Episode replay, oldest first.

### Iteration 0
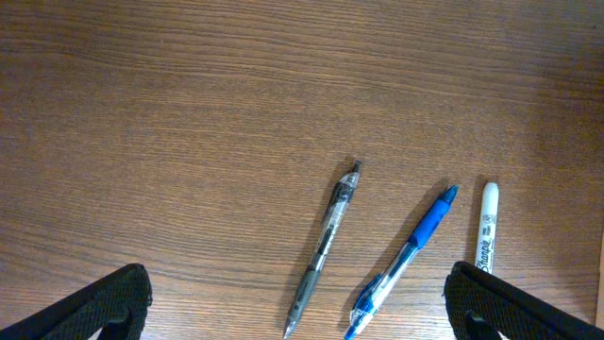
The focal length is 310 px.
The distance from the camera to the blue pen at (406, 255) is 0.232 m.
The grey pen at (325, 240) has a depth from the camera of 0.230 m.

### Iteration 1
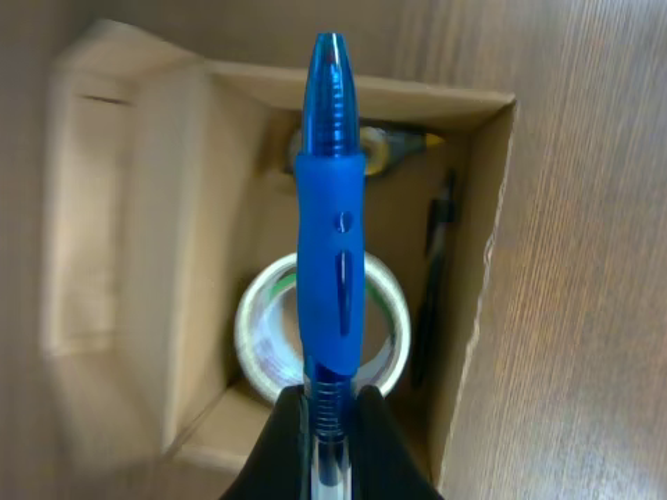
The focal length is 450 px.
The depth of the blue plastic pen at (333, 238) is 0.079 m.
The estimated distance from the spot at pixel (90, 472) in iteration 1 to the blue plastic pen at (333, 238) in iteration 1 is 0.388 m.
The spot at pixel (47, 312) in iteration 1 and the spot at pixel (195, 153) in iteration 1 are 0.215 m apart.
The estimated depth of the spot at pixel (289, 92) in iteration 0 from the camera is 0.243 m.
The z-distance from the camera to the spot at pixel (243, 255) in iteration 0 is 0.237 m.
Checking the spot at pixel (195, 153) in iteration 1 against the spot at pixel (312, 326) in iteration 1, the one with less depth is the spot at pixel (312, 326) in iteration 1.
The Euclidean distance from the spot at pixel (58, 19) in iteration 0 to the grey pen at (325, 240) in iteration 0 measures 0.271 m.
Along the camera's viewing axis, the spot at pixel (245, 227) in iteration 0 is 0.237 m out.
